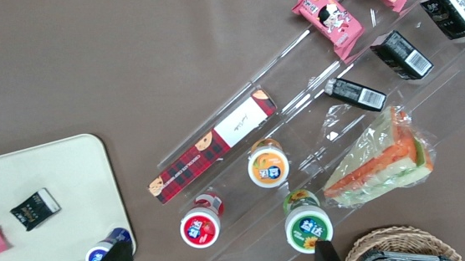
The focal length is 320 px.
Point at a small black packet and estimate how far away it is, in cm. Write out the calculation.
Position in the image: (39, 207)
Opposite edges: (27, 199), (43, 220)
Size in pixels = √((43 - 27)² + (220 - 199)²) = 26 px
Actual size ≈ 5.1 cm
Distance from the camera = focal length · actual size / size in pixels = 320 · 5.1 / 26 = 62.8 cm
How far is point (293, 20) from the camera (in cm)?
56.5
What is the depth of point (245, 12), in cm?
56.7
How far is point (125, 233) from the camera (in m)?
0.631
